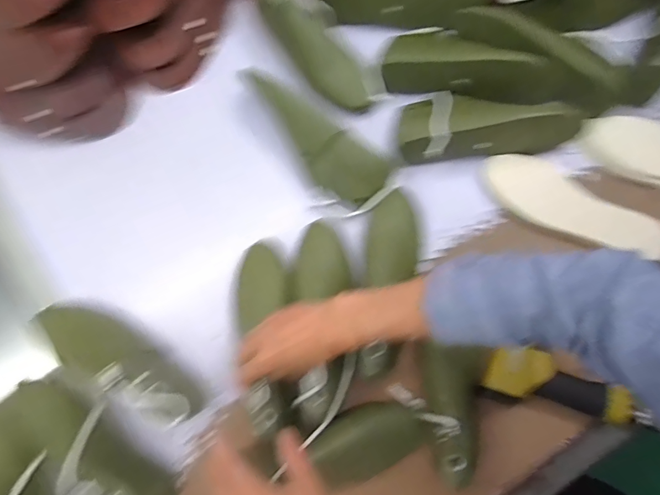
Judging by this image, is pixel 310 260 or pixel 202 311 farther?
pixel 202 311

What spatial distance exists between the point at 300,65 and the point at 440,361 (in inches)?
18.79

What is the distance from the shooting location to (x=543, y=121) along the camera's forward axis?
24.07 inches

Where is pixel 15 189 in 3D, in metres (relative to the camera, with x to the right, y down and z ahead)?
(-0.452, -0.083, 0.632)

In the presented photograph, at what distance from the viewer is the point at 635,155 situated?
543mm

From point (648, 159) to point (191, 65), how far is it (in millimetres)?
680

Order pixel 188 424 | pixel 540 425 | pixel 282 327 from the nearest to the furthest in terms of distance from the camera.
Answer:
pixel 282 327, pixel 540 425, pixel 188 424

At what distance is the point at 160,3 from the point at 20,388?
568mm

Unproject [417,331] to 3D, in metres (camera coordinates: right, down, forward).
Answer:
(0.079, 0.074, 0.365)

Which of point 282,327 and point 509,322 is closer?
point 509,322

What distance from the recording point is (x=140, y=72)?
65.2cm

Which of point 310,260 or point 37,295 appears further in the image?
point 37,295

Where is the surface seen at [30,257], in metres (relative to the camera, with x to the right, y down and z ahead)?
(-0.432, 0.014, 0.632)

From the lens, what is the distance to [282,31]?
0.626 m

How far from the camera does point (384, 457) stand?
0.518 meters

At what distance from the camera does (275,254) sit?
597 mm

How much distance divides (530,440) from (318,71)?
58.3 centimetres

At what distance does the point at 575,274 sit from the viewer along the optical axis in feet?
0.944

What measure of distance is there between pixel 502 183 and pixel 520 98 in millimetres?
136

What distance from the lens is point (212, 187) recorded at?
677 mm

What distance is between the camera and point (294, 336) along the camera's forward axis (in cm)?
41.5

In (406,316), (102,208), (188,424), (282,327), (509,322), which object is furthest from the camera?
(102,208)

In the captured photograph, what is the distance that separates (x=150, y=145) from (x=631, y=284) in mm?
643
